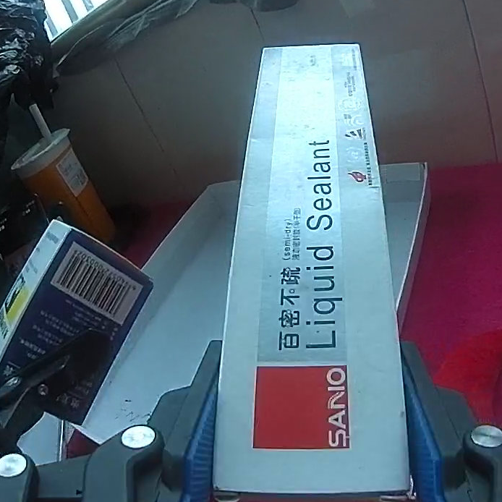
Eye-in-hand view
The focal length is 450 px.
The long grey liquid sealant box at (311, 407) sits 9.4 centimeters from the camera.
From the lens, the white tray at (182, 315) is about 39.7 centimeters away.
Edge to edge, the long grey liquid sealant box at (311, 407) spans 4.2 centimeters.
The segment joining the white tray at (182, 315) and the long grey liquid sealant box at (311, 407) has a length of 32.9 centimeters.
